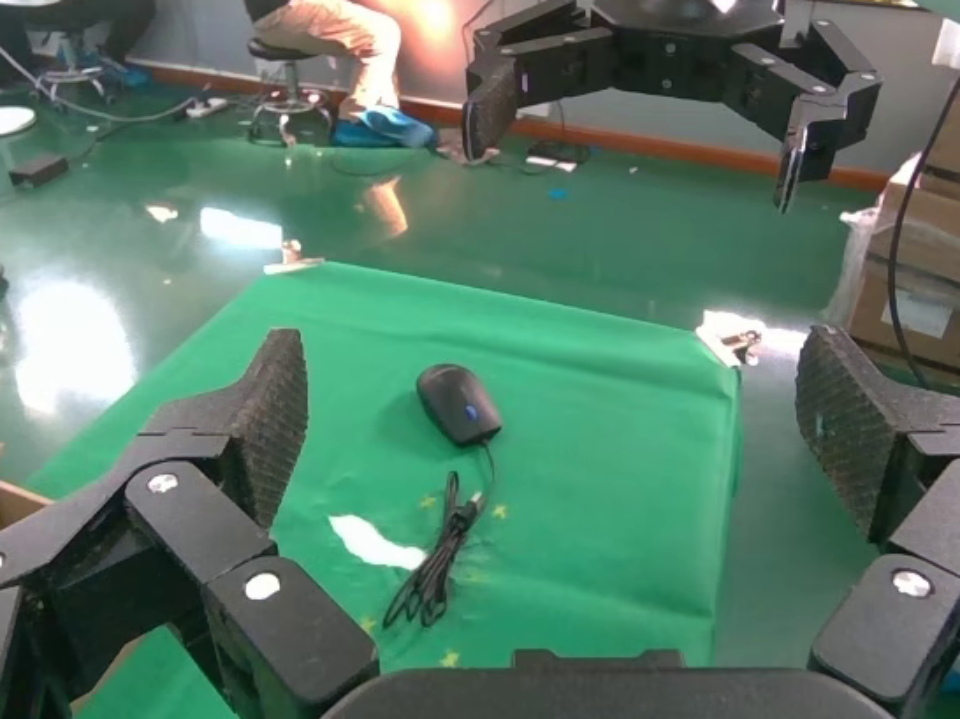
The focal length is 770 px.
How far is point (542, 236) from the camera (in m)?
2.743
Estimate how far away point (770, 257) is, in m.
2.660
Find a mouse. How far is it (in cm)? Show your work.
Location: (458, 405)
Endpoints: (431, 418), (486, 390)
Apparent size = √((486 − 431)² + (418 − 390)²) = 62 px
Actual size ≈ 6.0 cm
Distance = focal length × actual size / apparent size = 770 × 6.0 / 62 = 74.5 cm
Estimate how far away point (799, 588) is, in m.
1.544
